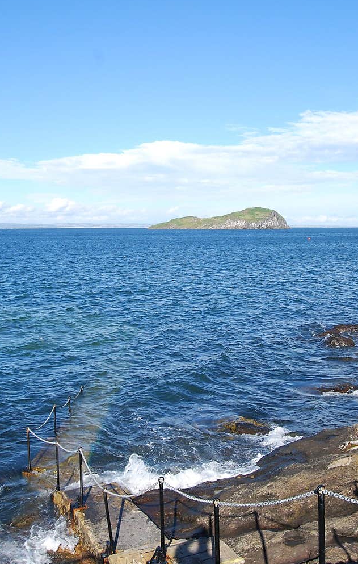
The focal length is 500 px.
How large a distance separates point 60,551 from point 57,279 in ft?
168

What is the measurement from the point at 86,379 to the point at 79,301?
21.4 m

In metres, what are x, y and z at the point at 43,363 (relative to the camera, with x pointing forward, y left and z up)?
(26.06, 7.00, -4.24)

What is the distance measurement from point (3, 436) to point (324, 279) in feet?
166

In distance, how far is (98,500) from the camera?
1267 cm

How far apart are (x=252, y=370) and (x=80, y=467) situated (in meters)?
14.4

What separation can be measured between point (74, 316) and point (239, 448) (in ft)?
76.8

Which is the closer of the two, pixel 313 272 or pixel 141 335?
pixel 141 335

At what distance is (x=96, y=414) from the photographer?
20013 millimetres

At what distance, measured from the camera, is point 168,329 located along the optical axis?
34.4 metres

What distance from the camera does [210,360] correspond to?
27036mm

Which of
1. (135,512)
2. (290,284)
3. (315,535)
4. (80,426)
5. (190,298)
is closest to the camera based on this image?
(315,535)

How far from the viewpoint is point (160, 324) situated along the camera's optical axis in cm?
3616

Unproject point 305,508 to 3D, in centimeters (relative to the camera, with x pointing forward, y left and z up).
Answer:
(1133, -287, -512)

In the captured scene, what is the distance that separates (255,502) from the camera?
12064 millimetres

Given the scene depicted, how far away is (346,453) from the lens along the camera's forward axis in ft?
44.8

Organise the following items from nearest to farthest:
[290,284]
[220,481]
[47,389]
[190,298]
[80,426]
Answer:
1. [220,481]
2. [80,426]
3. [47,389]
4. [190,298]
5. [290,284]

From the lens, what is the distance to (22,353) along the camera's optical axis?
2782cm

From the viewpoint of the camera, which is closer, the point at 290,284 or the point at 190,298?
the point at 190,298

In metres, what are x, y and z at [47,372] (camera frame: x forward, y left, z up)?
(24.69, 6.44, -4.46)

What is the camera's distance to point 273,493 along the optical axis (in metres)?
12.3

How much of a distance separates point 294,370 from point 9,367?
47.2 ft

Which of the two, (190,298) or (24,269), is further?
(24,269)
